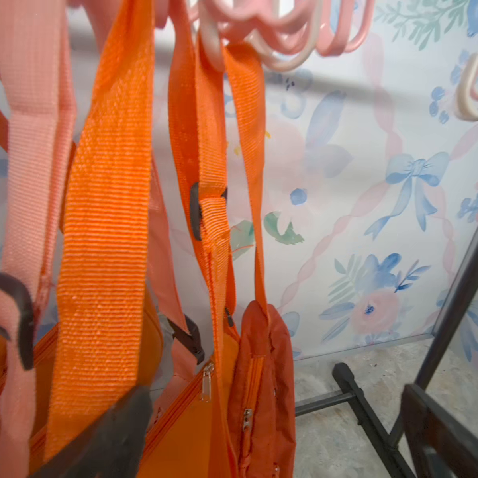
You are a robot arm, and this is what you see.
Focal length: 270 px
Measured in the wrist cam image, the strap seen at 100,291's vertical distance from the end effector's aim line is 3.7 cm up.
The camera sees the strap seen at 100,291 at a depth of 8.5 cm.
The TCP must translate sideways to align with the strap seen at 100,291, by 5.6 cm left.
